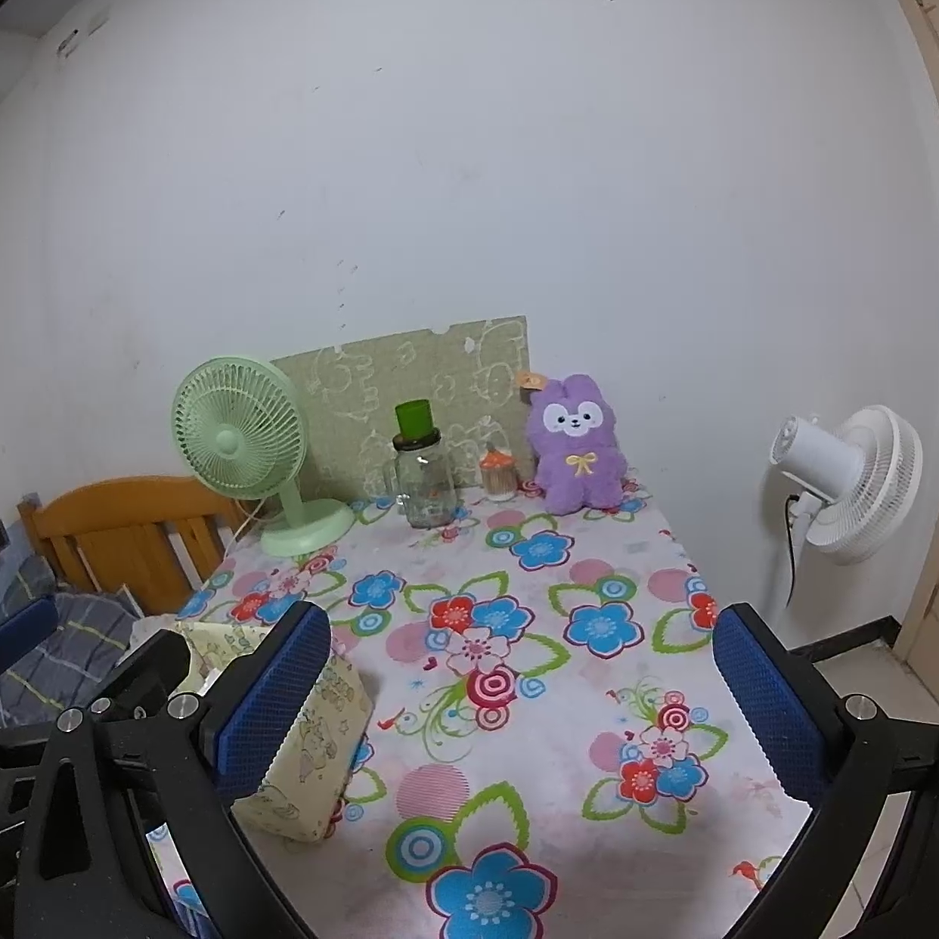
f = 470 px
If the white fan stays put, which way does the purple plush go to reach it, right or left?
Right

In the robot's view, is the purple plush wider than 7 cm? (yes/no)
Yes

